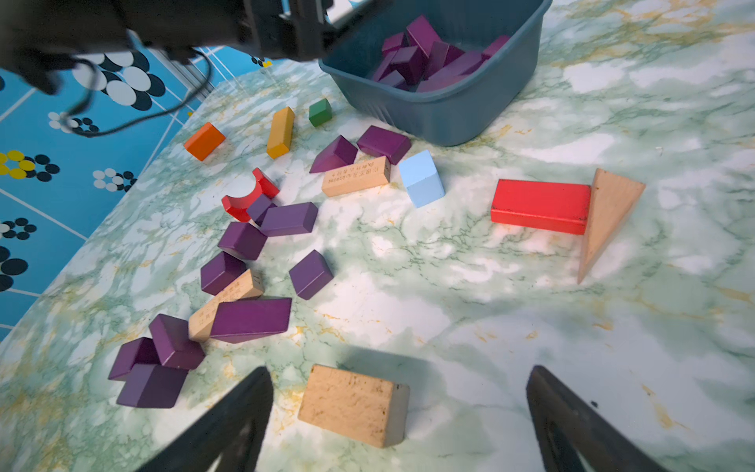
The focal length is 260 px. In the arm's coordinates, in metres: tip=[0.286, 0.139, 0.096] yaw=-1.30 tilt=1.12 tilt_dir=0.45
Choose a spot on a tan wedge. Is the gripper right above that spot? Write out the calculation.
Tan wedge: pixel (609, 211)
Going straight down, the gripper lands at: (441, 403)
Error right in the image ≈ 0.113 m
Error up in the image ≈ 0.084 m
Image right, in the arm's axes = (cos(yaw), sin(yaw)) = (cos(-1.30), sin(-1.30)) = (0.267, -0.964)
Image up, in the arm's axes = (-sin(yaw), cos(yaw)) = (0.964, 0.267)
Move = error right × image right + error up × image up = 0.113 × (0.267, -0.964) + 0.084 × (0.964, 0.267) = (0.111, -0.087) m
Goal = tip + move = (0.286, 0.139) + (0.111, -0.087) = (0.397, 0.052) m
Distance to move = √(0.111² + (-0.087)²) = 0.141 m
Lined up (within 0.02 m)? 0.141 ≥ 0.02, so no
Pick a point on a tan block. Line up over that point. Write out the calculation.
Tan block: pixel (350, 404)
Going straight down, the gripper lands at: (441, 403)
Error right in the image ≈ -0.046 m
Error up in the image ≈ -0.003 m
Image right, in the arm's axes = (cos(yaw), sin(yaw)) = (cos(-1.30), sin(-1.30)) = (0.267, -0.964)
Image up, in the arm's axes = (-sin(yaw), cos(yaw)) = (0.964, 0.267)
Move = error right × image right + error up × image up = -0.046 × (0.267, -0.964) + (-0.003) × (0.964, 0.267) = (-0.015, 0.044) m
Goal = tip + move = (0.286, 0.139) + (-0.015, 0.044) = (0.271, 0.183) m
Distance to move = √((-0.015)² + 0.044²) = 0.046 m
Lined up already (within 0.02 m)? 0.046 ≥ 0.02, so no
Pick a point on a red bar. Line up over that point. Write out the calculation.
Red bar: pixel (539, 205)
Going straight down, the gripper lands at: (441, 403)
Error right in the image ≈ 0.084 m
Error up in the image ≈ 0.107 m
Image right, in the arm's axes = (cos(yaw), sin(yaw)) = (cos(-1.30), sin(-1.30)) = (0.267, -0.964)
Image up, in the arm's axes = (-sin(yaw), cos(yaw)) = (0.964, 0.267)
Move = error right × image right + error up × image up = 0.084 × (0.267, -0.964) + 0.107 × (0.964, 0.267) = (0.126, -0.052) m
Goal = tip + move = (0.286, 0.139) + (0.126, -0.052) = (0.412, 0.087) m
Distance to move = √(0.126² + (-0.052)²) = 0.136 m
Lined up already (within 0.02 m)? 0.136 ≥ 0.02, so no
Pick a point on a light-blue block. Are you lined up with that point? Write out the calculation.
Light-blue block: pixel (420, 177)
Going straight down, the gripper lands at: (441, 403)
Error right in the image ≈ 0.004 m
Error up in the image ≈ 0.146 m
Image right, in the arm's axes = (cos(yaw), sin(yaw)) = (cos(-1.30), sin(-1.30)) = (0.267, -0.964)
Image up, in the arm's axes = (-sin(yaw), cos(yaw)) = (0.964, 0.267)
Move = error right × image right + error up × image up = 0.004 × (0.267, -0.964) + 0.146 × (0.964, 0.267) = (0.142, 0.035) m
Goal = tip + move = (0.286, 0.139) + (0.142, 0.035) = (0.428, 0.174) m
Distance to move = √(0.142² + 0.035²) = 0.146 m
Lined up (within 0.02 m)? 0.146 ≥ 0.02, so no
